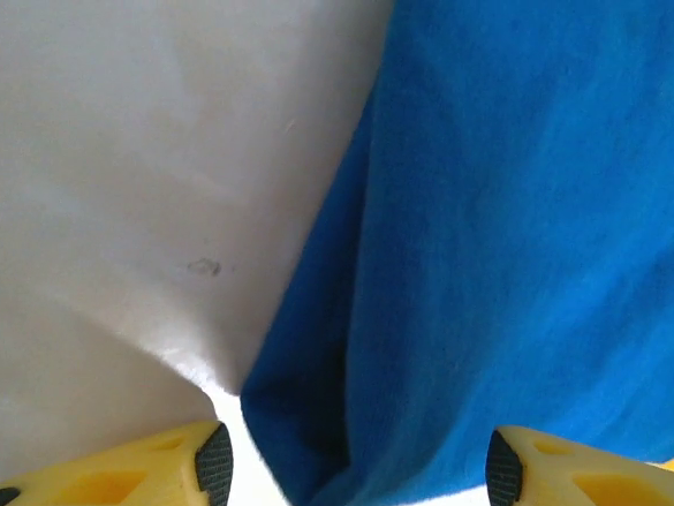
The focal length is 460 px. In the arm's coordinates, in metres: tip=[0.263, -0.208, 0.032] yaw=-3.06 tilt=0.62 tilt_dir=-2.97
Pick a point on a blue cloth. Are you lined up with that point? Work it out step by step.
Blue cloth: at (517, 256)
Spot straight below the gripper: (347, 433)
Offset right in the picture ≈ 0.052 m
Offset up in the picture ≈ 0.030 m
Picture right, in the arm's axes = (cos(yaw), sin(yaw)) = (cos(-3.06), sin(-3.06)) = (-0.997, -0.082)
Picture up, in the arm's axes = (-sin(yaw), cos(yaw)) = (0.082, -0.997)
Move = offset right * picture right + offset up * picture up = 0.052 * (-0.997, -0.082) + 0.030 * (0.082, -0.997) = (-0.049, -0.034) m
Goal = tip + move = (0.263, -0.208) + (-0.049, -0.034) = (0.214, -0.242) m
Distance to move = sqrt((-0.049)^2 + (-0.034)^2) = 0.060 m
Lined up (within 0.02 m)? 0.060 >= 0.02, so no
